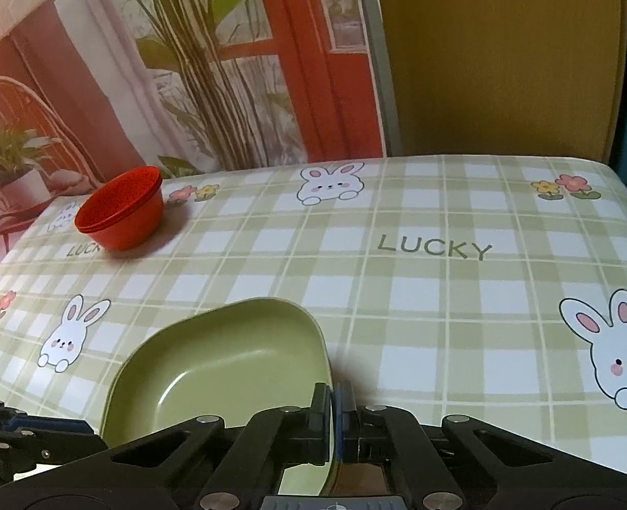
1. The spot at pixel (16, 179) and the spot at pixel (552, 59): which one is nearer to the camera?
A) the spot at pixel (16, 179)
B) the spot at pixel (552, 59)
B
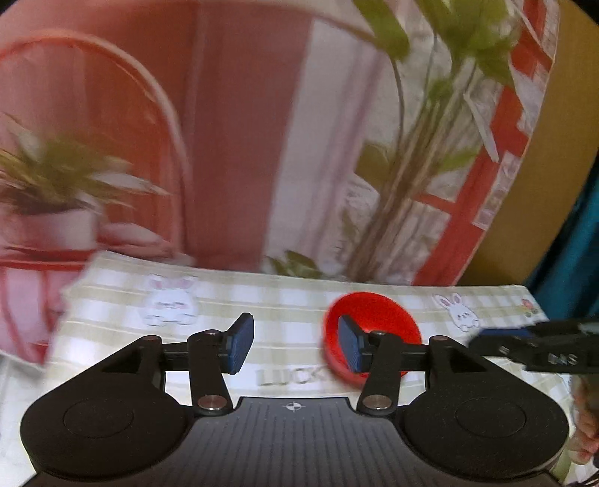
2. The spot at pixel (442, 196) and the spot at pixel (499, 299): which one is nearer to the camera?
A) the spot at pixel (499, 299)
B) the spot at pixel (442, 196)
B
